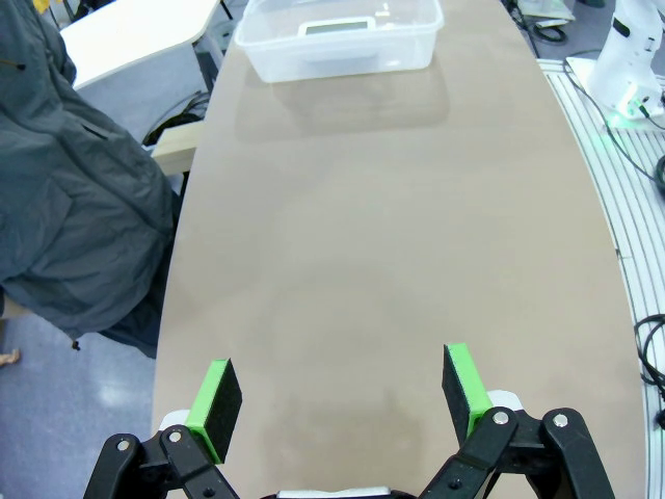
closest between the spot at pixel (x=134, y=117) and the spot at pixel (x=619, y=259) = The spot at pixel (x=619, y=259).
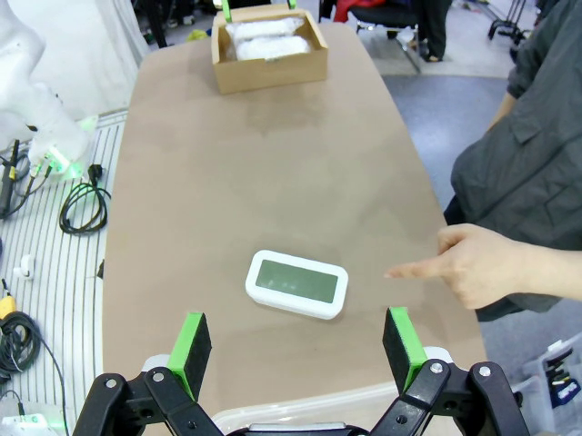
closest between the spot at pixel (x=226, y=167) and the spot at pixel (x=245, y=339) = The spot at pixel (x=245, y=339).
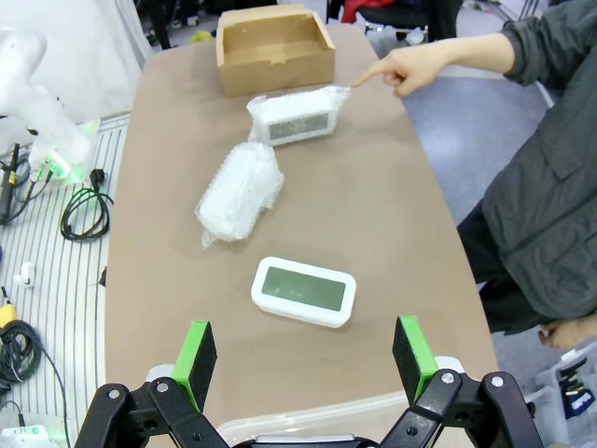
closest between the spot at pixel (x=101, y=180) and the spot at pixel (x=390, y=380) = The spot at pixel (x=390, y=380).
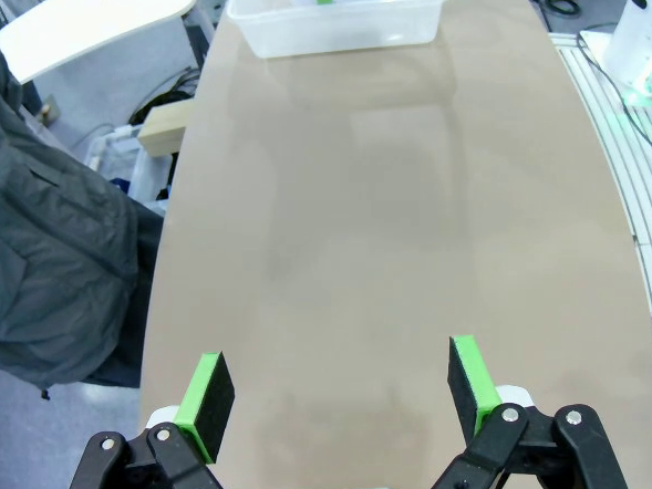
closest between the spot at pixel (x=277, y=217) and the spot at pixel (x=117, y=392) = The spot at pixel (x=277, y=217).
